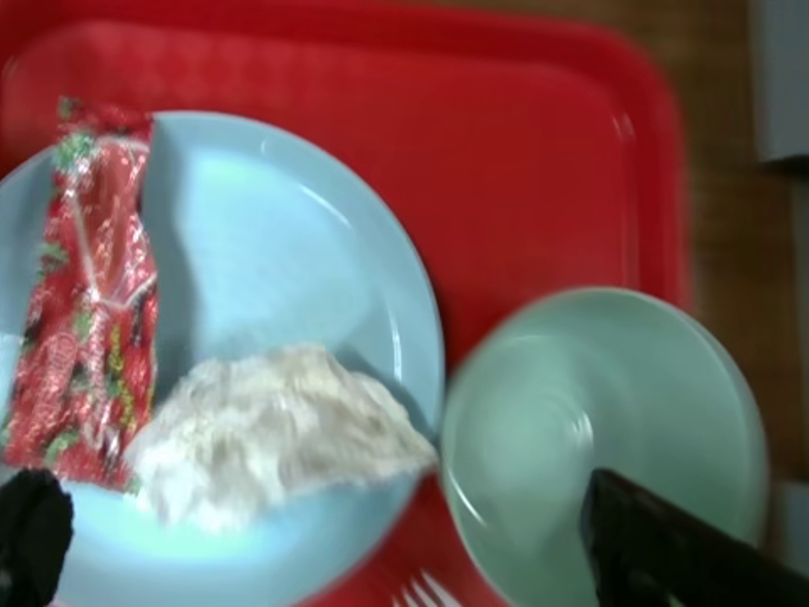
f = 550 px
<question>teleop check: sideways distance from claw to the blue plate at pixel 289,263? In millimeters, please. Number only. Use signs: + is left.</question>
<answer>15</answer>
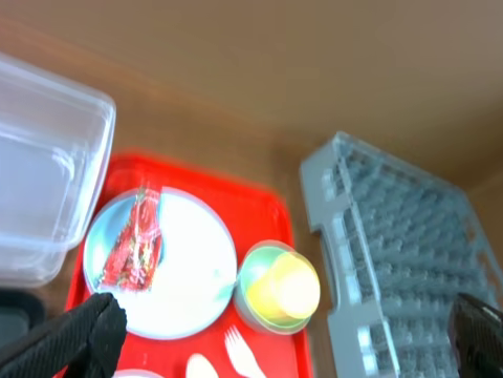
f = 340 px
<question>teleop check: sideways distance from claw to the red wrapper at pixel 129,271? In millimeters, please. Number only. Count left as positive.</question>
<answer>178</answer>
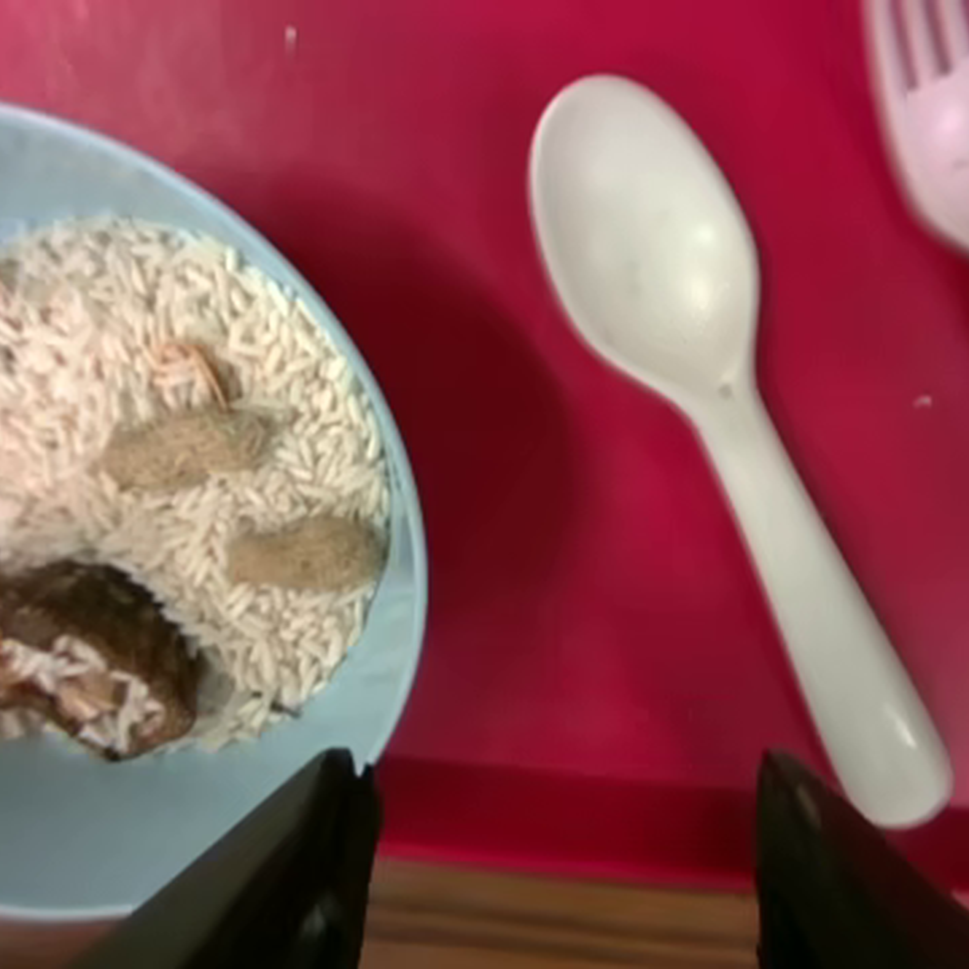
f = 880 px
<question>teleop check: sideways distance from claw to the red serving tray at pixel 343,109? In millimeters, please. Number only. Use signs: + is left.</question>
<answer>36</answer>
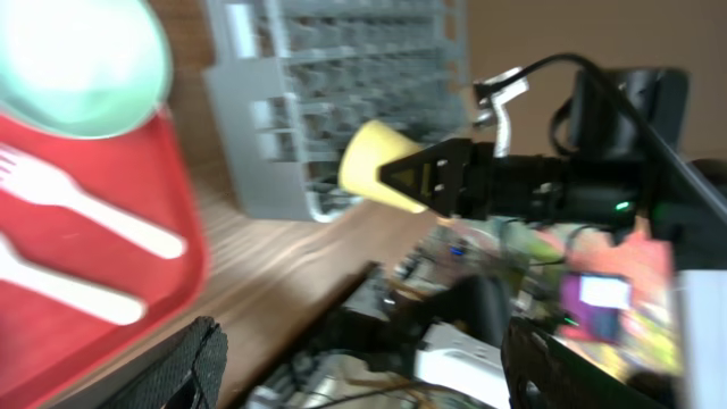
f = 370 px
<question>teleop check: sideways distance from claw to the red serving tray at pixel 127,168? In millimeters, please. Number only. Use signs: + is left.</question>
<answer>198</answer>
